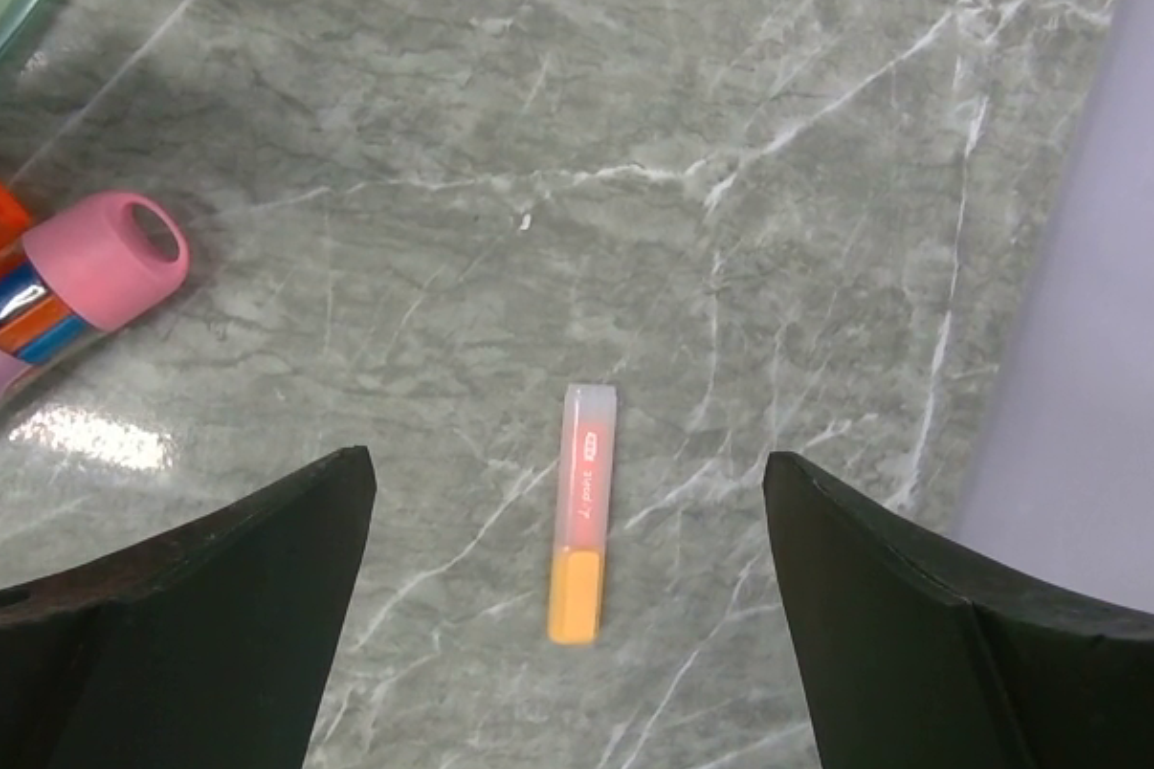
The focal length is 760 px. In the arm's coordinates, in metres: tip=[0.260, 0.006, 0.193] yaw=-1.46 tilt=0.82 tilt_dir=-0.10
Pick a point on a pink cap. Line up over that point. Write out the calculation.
Pink cap: pixel (92, 253)
Where the gripper would land: (488, 383)
Offset right in the image ≈ -0.138 m
Offset up in the image ≈ 0.051 m
Image right, in the arm's axes = (cos(yaw), sin(yaw)) = (cos(-1.46), sin(-1.46)) = (0.111, -0.994)
Image up, in the arm's axes = (-sin(yaw), cos(yaw)) = (0.994, 0.111)
Move = offset right * image right + offset up * image up = -0.138 * (0.111, -0.994) + 0.051 * (0.994, 0.111) = (0.035, 0.143) m
New position = tip + move = (0.260, 0.006) + (0.035, 0.143) = (0.295, 0.149) m
Length of the move = sqrt(0.035^2 + 0.143^2) = 0.147 m
Lined up before the move (within 0.02 m)? 0.147 >= 0.02, so no
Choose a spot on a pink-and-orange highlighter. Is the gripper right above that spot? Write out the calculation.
Pink-and-orange highlighter: pixel (590, 406)
Where the gripper would land: (488, 383)
Offset right in the image ≈ 0.043 m
Offset up in the image ≈ -0.010 m
Image right, in the arm's axes = (cos(yaw), sin(yaw)) = (cos(-1.46), sin(-1.46)) = (0.111, -0.994)
Image up, in the arm's axes = (-sin(yaw), cos(yaw)) = (0.994, 0.111)
Move = offset right * image right + offset up * image up = 0.043 * (0.111, -0.994) + (-0.010) * (0.994, 0.111) = (-0.005, -0.044) m
New position = tip + move = (0.260, 0.006) + (-0.005, -0.044) = (0.255, -0.038) m
Length of the move = sqrt((-0.005)^2 + (-0.044)^2) = 0.044 m
Lined up (within 0.02 m)? 0.044 >= 0.02, so no
